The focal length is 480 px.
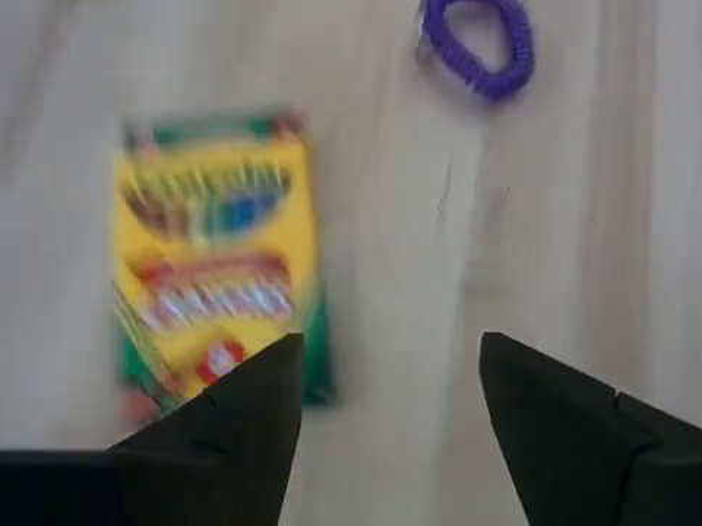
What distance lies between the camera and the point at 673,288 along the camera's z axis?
183mm

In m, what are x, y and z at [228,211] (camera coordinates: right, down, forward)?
(-0.043, -0.018, 0.168)

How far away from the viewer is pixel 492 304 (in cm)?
17.9

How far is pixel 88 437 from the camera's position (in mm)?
163

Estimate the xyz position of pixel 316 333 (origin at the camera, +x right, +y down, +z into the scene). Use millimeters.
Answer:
(-12, 24, 163)

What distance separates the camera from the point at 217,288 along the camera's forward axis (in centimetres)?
16.2

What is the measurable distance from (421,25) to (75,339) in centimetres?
18.6

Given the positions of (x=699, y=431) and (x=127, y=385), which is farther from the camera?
(x=127, y=385)

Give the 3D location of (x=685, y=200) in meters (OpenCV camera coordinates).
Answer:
(0.136, -0.025, 0.191)

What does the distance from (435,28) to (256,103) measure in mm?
78

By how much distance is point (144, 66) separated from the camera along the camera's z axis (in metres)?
0.193

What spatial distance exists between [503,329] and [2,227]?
0.193 metres

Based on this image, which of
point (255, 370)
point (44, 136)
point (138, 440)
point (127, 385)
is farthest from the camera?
point (44, 136)

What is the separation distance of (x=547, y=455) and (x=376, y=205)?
0.402ft

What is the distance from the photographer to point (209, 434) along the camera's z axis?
0.199 feet

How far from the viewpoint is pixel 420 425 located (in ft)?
0.553

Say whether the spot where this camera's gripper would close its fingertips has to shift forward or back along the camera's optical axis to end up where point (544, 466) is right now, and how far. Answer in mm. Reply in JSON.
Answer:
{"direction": "back", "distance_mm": 31}

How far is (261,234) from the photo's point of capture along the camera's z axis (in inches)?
6.57

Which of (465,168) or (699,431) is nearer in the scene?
(699,431)

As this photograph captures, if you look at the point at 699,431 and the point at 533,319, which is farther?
the point at 533,319

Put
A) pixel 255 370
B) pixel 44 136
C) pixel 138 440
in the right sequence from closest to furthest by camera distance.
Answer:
pixel 138 440
pixel 255 370
pixel 44 136

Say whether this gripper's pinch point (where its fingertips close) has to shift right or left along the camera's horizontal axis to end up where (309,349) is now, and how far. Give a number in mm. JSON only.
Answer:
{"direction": "left", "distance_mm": 25}

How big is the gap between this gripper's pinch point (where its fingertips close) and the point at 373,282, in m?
0.070

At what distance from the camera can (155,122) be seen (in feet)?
0.619

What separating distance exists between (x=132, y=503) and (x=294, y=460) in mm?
137

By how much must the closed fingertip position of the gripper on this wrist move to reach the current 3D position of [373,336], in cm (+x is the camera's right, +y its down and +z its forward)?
(-0.2, 0.7, 6.5)

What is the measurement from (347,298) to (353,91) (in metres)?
0.086
